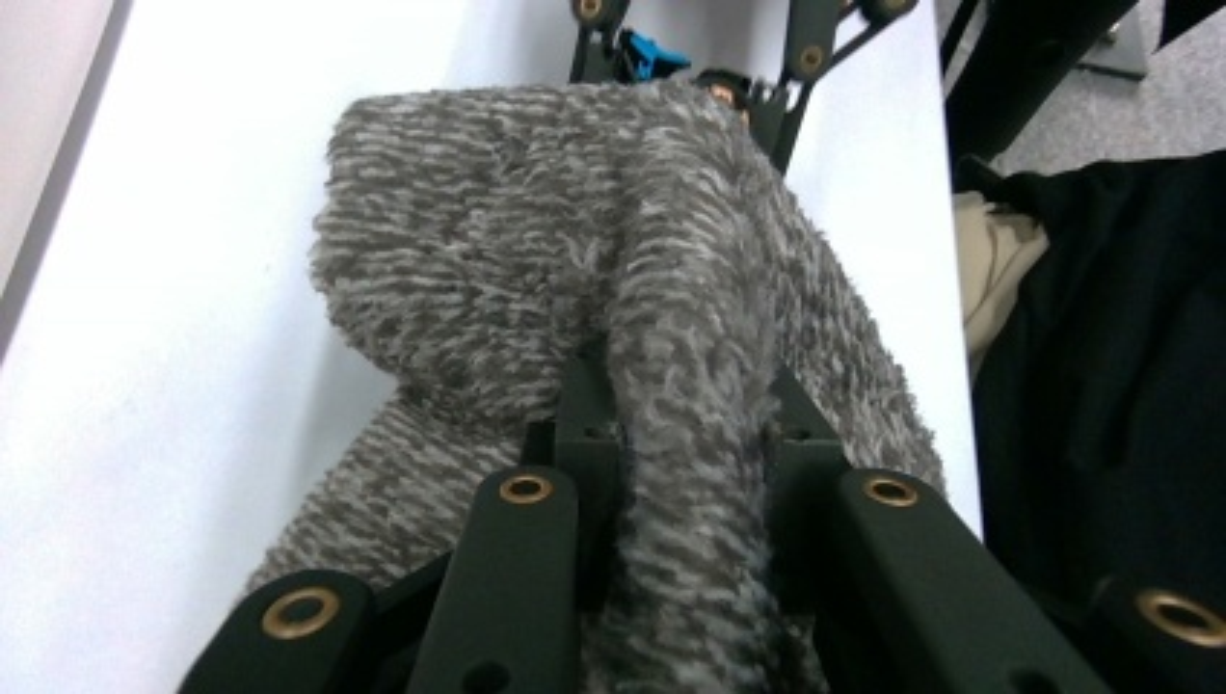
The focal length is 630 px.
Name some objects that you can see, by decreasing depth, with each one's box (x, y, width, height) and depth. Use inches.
- beige cloth: [954, 194, 96, 185], 13.4 in
- black cloth: [974, 153, 252, 457], 9.8 in

